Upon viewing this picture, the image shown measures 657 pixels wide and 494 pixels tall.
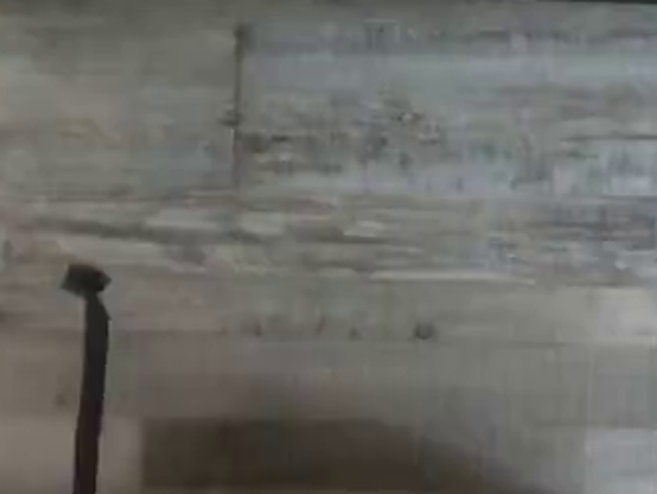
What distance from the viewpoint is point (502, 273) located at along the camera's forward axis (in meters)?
0.955

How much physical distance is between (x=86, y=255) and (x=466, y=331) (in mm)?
309

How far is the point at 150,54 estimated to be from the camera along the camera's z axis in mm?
971

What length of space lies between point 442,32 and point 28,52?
33.0cm

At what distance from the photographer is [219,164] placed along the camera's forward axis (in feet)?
3.155

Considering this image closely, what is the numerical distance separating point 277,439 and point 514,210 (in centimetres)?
26.3

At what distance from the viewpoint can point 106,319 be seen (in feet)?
3.127

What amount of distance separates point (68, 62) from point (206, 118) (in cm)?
11.8

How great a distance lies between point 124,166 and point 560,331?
1.218 feet

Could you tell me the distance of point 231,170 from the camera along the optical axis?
961 millimetres

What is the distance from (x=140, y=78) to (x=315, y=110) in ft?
0.466

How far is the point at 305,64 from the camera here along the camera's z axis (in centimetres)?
97.0

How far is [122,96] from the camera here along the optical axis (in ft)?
3.174

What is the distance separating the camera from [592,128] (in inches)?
38.04

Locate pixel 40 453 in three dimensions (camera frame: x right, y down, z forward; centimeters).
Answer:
(-22.8, 16.3, 94.5)

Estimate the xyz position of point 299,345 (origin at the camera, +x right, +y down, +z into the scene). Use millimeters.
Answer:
(-23, 78, 950)

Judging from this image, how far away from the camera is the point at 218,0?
3.200 ft

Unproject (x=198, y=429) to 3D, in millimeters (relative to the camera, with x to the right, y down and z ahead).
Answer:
(-104, 145, 946)
